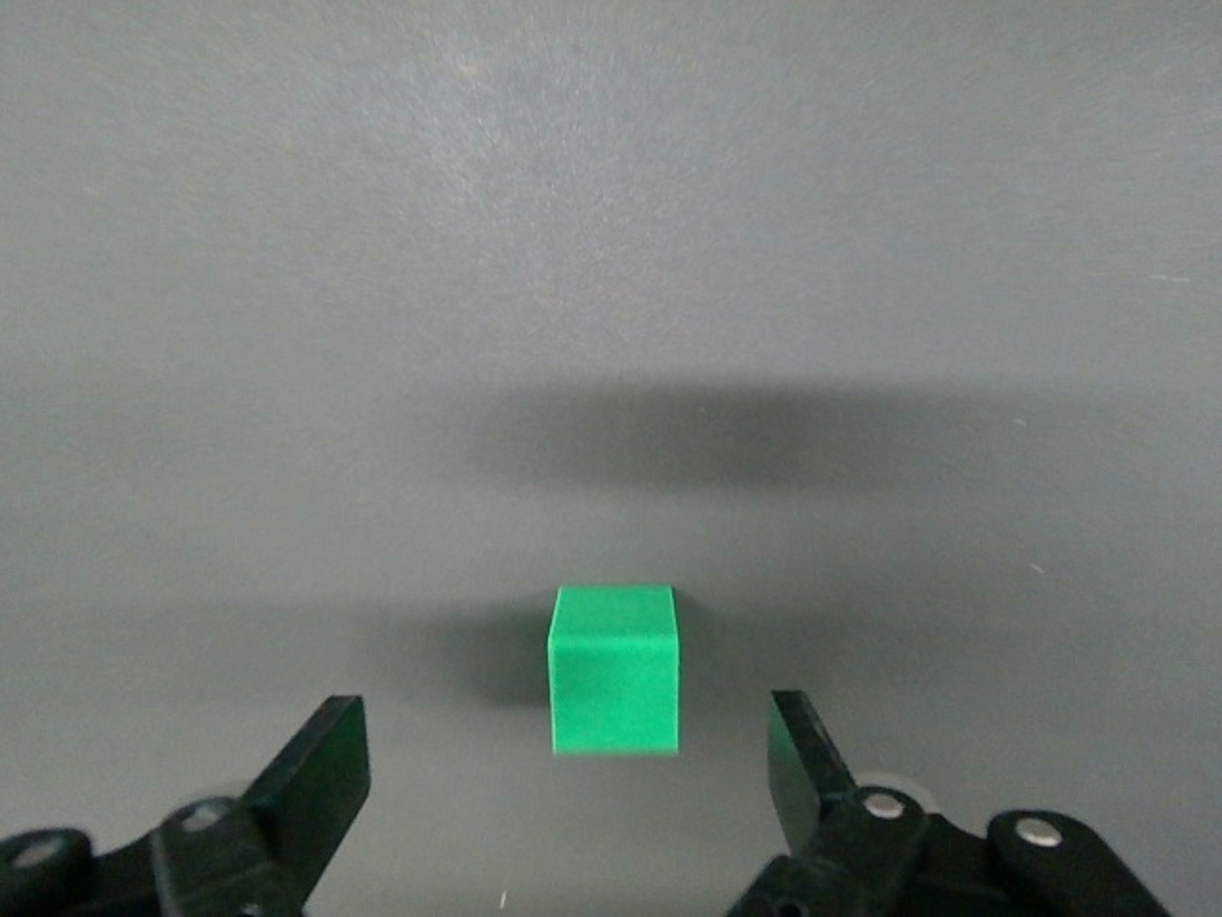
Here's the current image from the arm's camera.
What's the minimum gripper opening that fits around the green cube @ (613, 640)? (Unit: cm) 3
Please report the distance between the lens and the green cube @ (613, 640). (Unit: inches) 8
